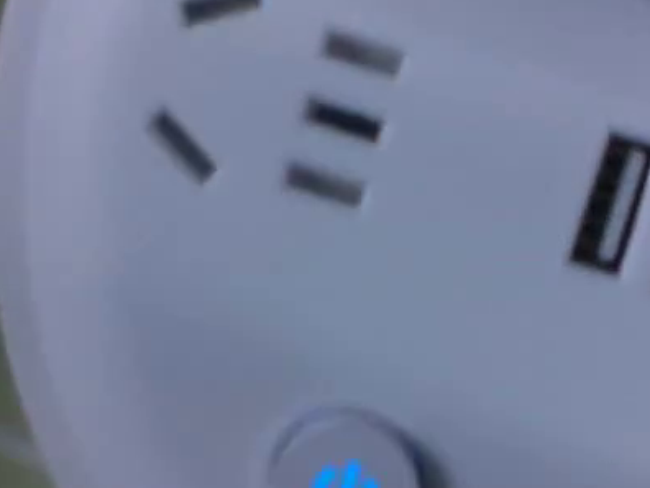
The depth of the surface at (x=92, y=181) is 15 centimeters.
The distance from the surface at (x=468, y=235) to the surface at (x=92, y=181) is 4 centimeters.
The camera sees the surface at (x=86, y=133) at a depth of 15 centimeters.
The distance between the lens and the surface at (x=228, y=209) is 15 centimeters.
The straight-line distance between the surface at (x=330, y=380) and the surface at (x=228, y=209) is 2 centimeters.
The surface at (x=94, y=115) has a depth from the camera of 15 centimeters.
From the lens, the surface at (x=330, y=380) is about 15 centimeters away.
